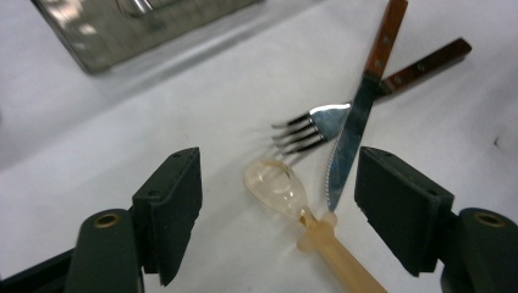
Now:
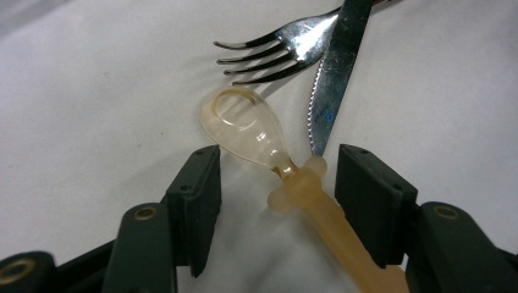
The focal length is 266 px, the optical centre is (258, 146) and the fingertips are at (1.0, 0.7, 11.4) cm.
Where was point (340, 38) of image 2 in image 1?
[349, 125]
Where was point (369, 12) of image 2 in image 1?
[371, 107]
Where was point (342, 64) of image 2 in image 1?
[351, 143]
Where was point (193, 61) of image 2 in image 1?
[247, 132]
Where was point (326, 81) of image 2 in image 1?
[339, 155]
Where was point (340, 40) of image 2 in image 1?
[350, 126]
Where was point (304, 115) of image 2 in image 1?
[322, 179]
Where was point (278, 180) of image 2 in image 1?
[302, 227]
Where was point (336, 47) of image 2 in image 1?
[348, 130]
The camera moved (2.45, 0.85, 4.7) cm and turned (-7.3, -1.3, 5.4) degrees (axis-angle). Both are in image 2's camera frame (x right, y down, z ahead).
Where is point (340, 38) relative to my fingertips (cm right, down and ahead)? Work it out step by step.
Match in image 1: (349, 125)
Lens distortion: small
Corrected for the turn = (349, 125) rotated by (7.3, 1.3, -5.4) degrees = (354, 81)
Parallax in y = 81 - 38 = 43 px
Pixels from centre = 81 - 146 = -65 px
Depth = (focal length * move down - pixels from centre * move ahead) / parallax = (266 * 0.85 - (-65) * 4.7) / 43 = (226.1 - (-305.5)) / 43 = 531.6 / 43 = 12.4 cm
Right of the camera = (x - centre x) * depth / focal length = (340 - 258) * 12.4 / 266 = 3.8 cm
Down from the camera = (y - centre y) * depth / focal length = (38 - 146) * 12.4 / 266 = -5.0 cm
Offset = (right, down, depth) - fingertips = (3.8, -5.0, 12.4) - (1.0, 0.7, 11.4) = (2.8, -5.7, 1.0) cm
Between the fingers? no
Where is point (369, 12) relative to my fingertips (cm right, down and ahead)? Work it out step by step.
Match in image 1: (371, 107)
Lens distortion: small
Corrected for the turn = (371, 107) rotated by (7.3, 1.3, -5.4) degrees = (376, 60)
Parallax in y = 60 - 12 = 48 px
Pixels from centre = 60 - 146 = -86 px
Depth = (focal length * move down - pixels from centre * move ahead) / parallax = (266 * 0.85 - (-86) * 4.7) / 48 = (226.1 - (-404.2)) / 48 = 630.3 / 48 = 13.1 cm
Right of the camera = (x - centre x) * depth / focal length = (369 - 258) * 13.1 / 266 = 5.5 cm
Down from the camera = (y - centre y) * depth / focal length = (12 - 146) * 13.1 / 266 = -6.6 cm
Offset = (right, down, depth) - fingertips = (5.5, -6.6, 13.1) - (1.0, 0.7, 11.4) = (4.5, -7.3, 1.7) cm
Between the fingers? no
